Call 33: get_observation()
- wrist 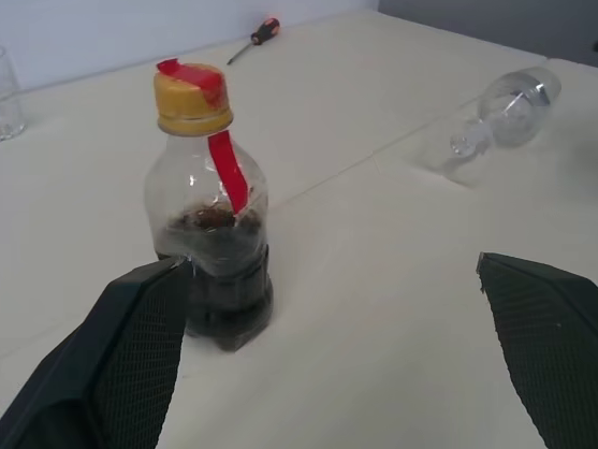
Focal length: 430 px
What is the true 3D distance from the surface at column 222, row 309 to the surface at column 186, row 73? ~13.0 cm
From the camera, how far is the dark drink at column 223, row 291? ~23.3 cm
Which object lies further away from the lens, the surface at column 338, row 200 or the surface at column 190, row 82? the surface at column 338, row 200
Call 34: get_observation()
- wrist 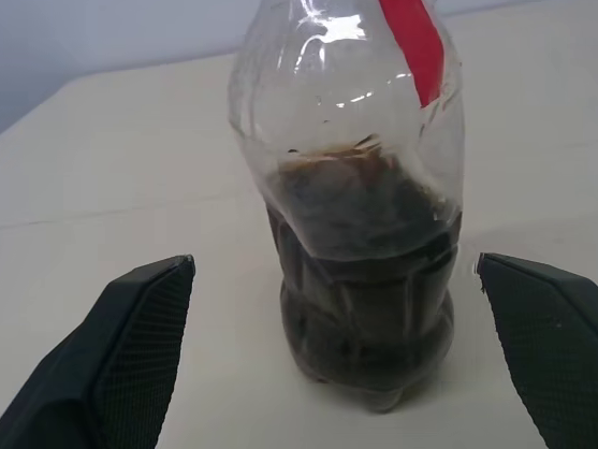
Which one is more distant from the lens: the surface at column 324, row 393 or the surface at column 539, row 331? the surface at column 324, row 393
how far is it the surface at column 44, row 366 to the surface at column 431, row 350 ~12.6 cm
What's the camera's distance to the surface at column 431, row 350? ~15.1 cm
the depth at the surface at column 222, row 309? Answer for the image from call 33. ~24.2 cm
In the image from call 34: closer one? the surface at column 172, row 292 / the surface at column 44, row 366 the surface at column 44, row 366
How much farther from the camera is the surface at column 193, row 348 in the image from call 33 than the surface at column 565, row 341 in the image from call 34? 20.4 cm
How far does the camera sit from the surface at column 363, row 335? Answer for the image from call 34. ~14.3 cm
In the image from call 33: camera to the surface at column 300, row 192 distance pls ~40.5 cm
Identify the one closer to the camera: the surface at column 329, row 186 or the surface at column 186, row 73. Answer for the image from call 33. the surface at column 186, row 73
